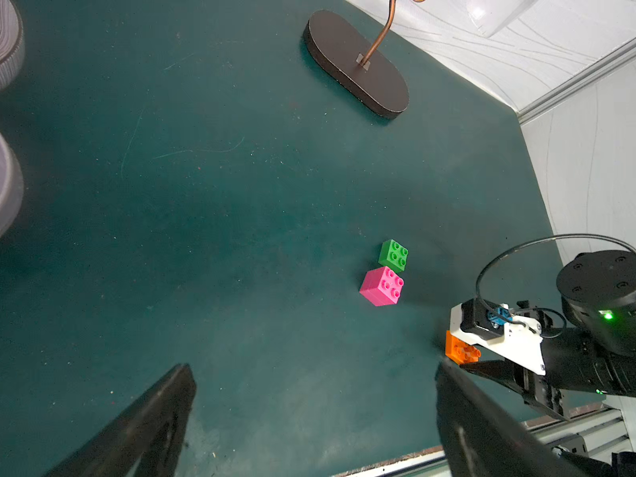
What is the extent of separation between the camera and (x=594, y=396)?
527 mm

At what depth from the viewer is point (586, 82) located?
64.4cm

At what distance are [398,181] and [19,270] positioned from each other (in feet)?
1.447

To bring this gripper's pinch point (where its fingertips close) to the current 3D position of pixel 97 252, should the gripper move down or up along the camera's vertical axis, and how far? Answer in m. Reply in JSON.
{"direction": "up", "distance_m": 0.037}

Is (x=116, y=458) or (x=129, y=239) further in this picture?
(x=129, y=239)

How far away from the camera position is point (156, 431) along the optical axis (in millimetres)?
77

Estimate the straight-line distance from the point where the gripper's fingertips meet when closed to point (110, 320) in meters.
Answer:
0.211

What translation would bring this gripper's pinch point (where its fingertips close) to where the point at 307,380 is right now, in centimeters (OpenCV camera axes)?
(-1.1, 9.0, 18.5)

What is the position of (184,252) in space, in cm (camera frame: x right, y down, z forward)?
(-13.0, 1.2, 25.9)

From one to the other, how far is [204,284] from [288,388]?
0.128 m

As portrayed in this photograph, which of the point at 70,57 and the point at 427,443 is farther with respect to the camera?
the point at 427,443

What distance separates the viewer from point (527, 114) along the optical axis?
0.741m

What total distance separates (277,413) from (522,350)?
0.824ft

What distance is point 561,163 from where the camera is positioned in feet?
2.203

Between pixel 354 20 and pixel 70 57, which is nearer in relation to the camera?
pixel 70 57

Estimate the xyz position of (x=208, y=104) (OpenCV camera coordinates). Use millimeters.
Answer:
(-130, -149, 312)

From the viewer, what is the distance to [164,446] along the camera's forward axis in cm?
8.3

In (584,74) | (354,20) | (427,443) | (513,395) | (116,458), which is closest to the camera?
(116,458)

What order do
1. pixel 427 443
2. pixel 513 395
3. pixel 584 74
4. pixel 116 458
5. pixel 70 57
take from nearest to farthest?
pixel 116 458
pixel 70 57
pixel 427 443
pixel 513 395
pixel 584 74

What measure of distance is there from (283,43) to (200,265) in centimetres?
33.6

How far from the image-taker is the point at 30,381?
192mm

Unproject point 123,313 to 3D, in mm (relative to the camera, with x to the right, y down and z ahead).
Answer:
(-163, 59, 226)

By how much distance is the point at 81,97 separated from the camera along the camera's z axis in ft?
0.828

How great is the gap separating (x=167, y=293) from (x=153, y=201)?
0.085m

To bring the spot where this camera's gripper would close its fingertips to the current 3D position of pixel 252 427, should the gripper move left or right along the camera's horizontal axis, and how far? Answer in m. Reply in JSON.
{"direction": "left", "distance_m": 0.060}

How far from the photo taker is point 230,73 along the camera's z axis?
1.110 feet

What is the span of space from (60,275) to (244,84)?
0.907 feet
